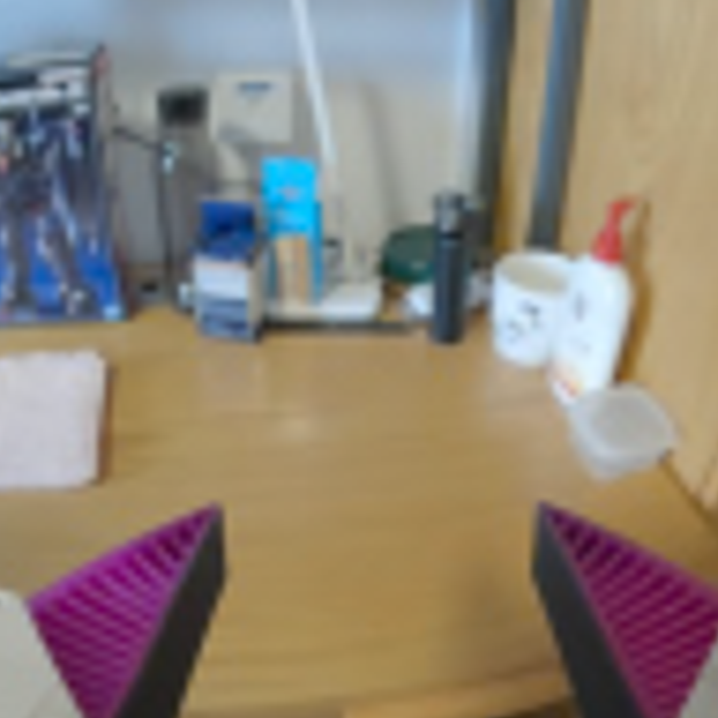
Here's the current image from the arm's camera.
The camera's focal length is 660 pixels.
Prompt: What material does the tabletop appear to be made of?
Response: The tabletop appears to be made of wood.

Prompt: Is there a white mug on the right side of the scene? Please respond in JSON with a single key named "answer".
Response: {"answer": "yes"}

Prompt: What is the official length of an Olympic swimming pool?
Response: 50 metres

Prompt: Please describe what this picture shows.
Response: The picture shows a wooden desk holding assorted household items along its back and right side, with two purple and black gripper fingers in the foreground.

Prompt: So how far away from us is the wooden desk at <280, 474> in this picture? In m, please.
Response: 0.550 m.

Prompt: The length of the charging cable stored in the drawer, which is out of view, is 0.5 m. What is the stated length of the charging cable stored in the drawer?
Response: The stated length of the charging cable is 0.5 m.

